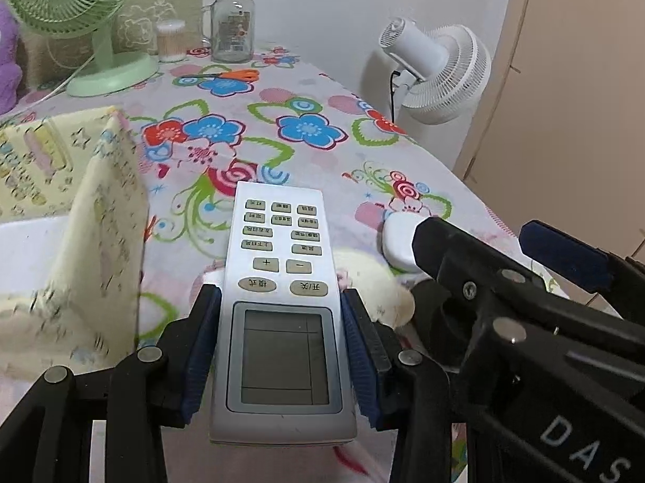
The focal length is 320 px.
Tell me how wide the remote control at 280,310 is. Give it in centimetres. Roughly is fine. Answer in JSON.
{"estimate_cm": 4}
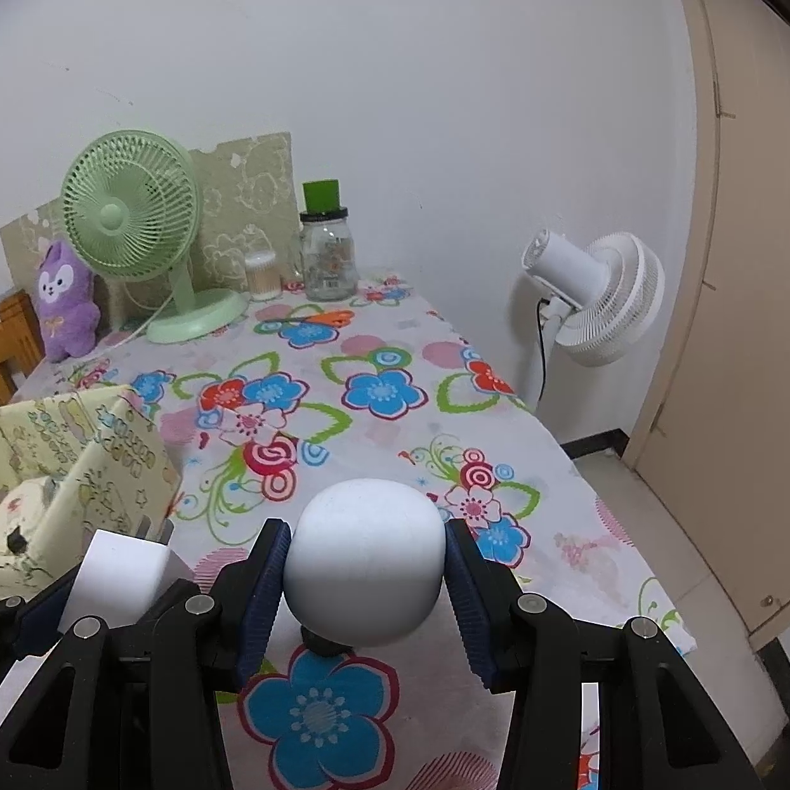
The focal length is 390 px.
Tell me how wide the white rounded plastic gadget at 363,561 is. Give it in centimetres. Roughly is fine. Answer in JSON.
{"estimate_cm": 4}
